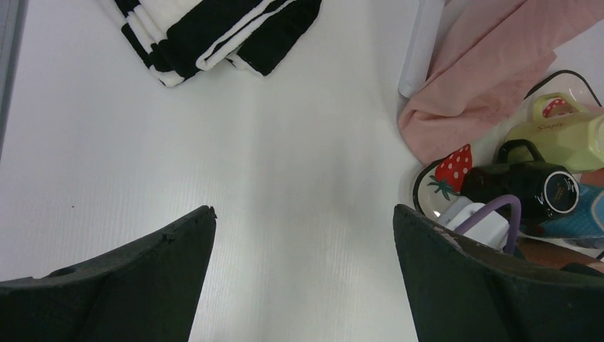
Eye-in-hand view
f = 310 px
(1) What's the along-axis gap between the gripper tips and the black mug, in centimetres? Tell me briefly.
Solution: Around 12.4 centimetres to go.
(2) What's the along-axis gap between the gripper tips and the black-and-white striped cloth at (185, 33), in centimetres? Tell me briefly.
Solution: Around 25.4 centimetres to go.
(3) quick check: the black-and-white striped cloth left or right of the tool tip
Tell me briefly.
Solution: Easy: left.
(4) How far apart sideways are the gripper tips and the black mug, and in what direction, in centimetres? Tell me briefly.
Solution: Looks like 25.9 centimetres right.
